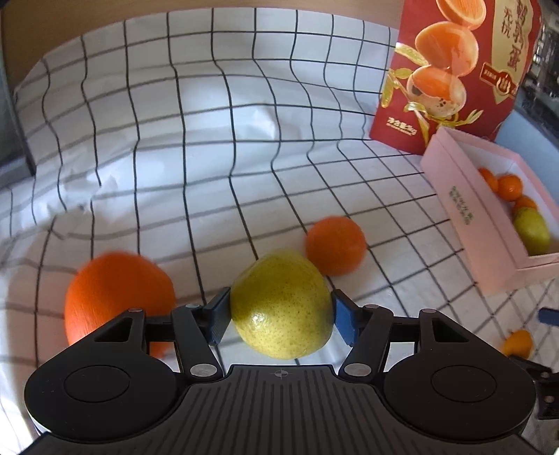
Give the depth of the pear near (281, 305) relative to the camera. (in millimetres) The pear near (281, 305) sits about 115 mm away.
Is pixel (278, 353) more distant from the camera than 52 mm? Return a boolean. true
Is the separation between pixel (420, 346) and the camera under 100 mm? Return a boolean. true
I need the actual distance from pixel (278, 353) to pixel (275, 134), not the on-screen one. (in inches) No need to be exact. ~8 in
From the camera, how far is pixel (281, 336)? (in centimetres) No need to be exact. Around 12 cm.
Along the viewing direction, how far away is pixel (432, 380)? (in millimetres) Maybe 51 mm.
